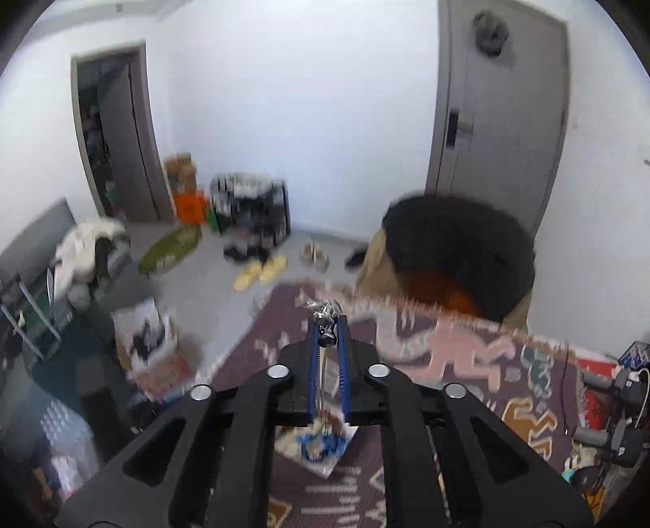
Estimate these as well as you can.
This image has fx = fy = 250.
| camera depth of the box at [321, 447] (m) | 0.275 |
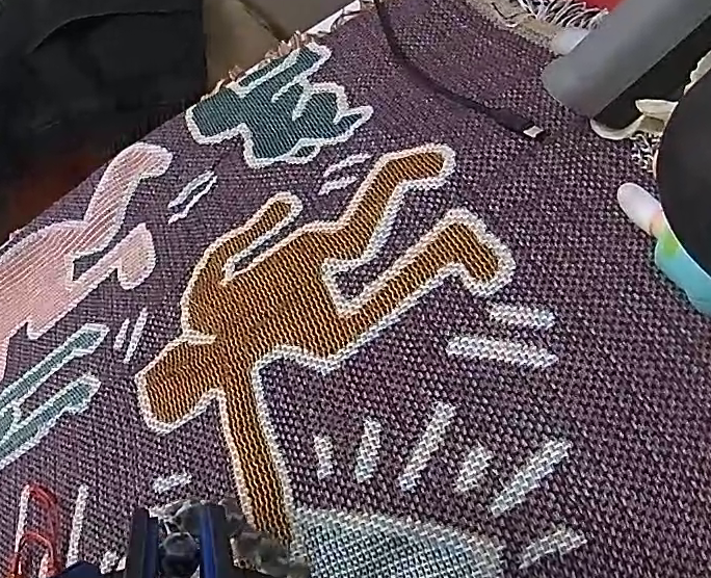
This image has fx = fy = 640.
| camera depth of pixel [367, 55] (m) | 0.377 |
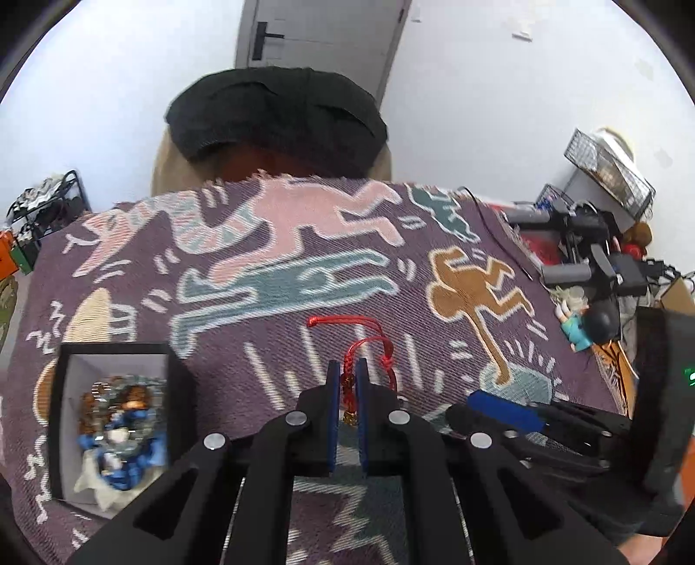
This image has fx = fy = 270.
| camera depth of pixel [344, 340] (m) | 0.226 |
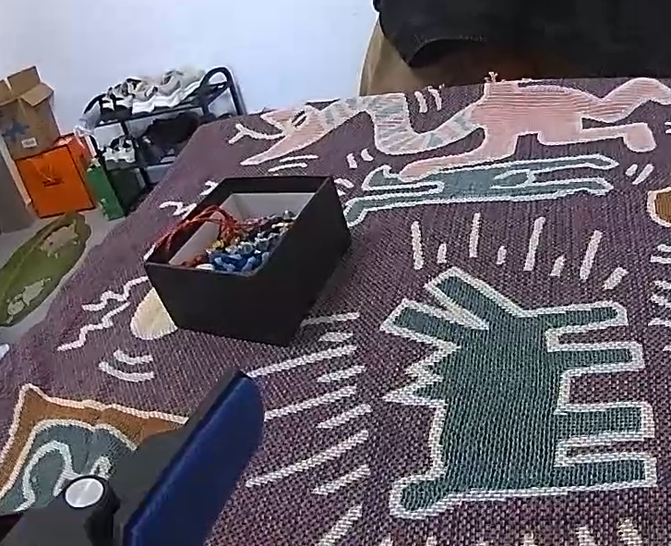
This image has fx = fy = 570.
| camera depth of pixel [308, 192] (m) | 0.432 |
